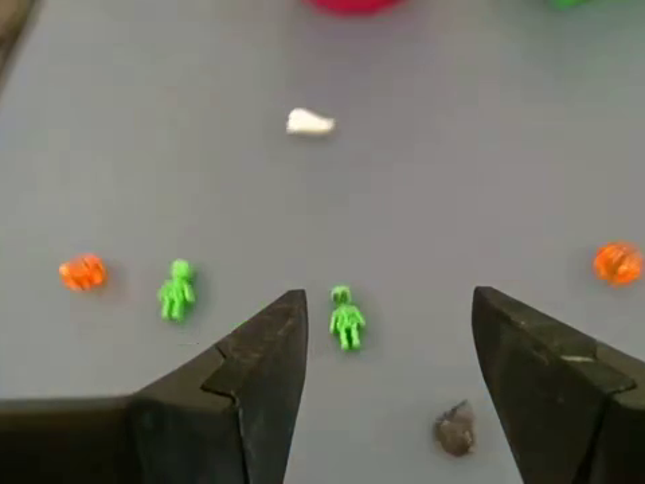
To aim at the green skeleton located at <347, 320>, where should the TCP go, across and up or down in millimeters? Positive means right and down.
[-10, 70]
